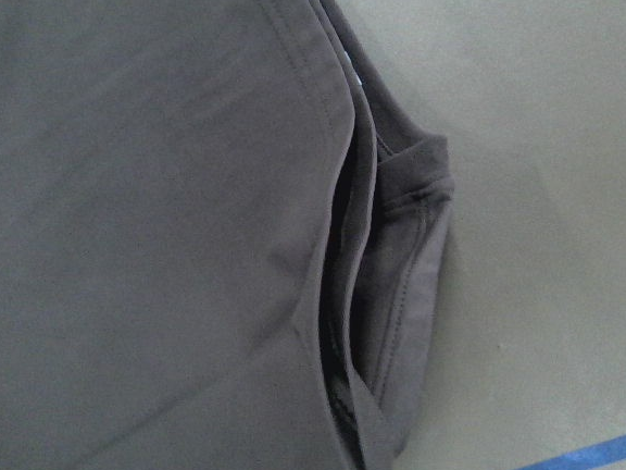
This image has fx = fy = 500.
What's the camera depth reading for the surface at (x=141, y=370)?
A) 255 millimeters B) 125 millimeters
A
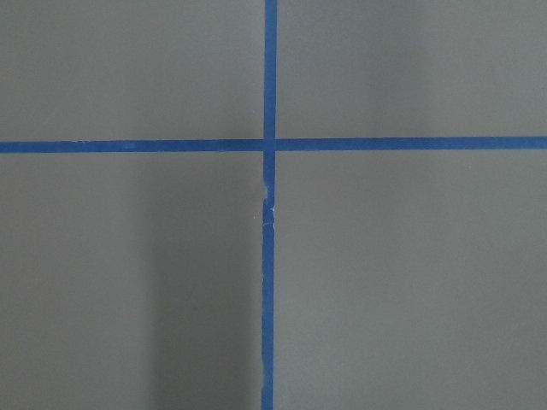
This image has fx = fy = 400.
What's the camera depth reading for the surface at (x=413, y=396)?
A) 32 millimeters B) 152 millimeters C) 330 millimeters D) 70 millimeters
C
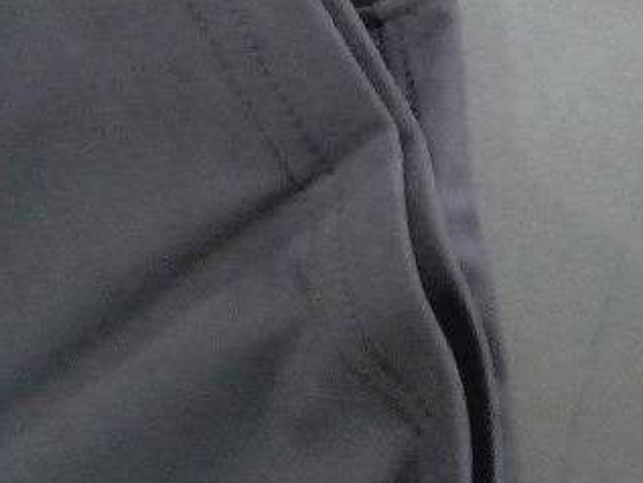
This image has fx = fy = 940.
What's the camera depth reading for the surface at (x=104, y=177)?
A) 167 millimeters B) 348 millimeters
A
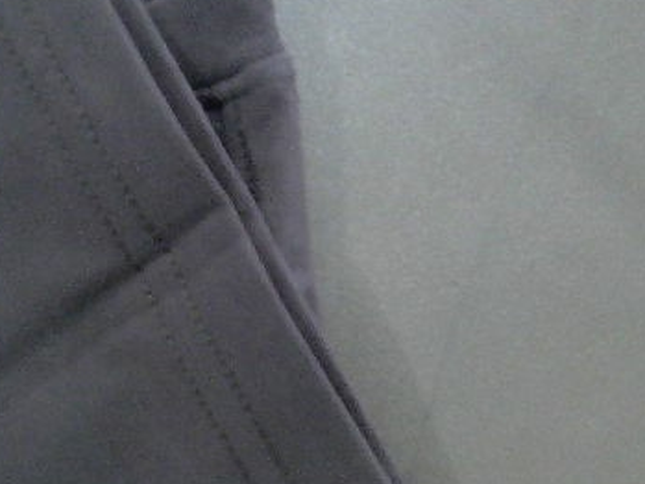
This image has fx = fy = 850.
What's the camera depth reading for the surface at (x=128, y=444)?
A) 142 millimeters B) 71 millimeters
A
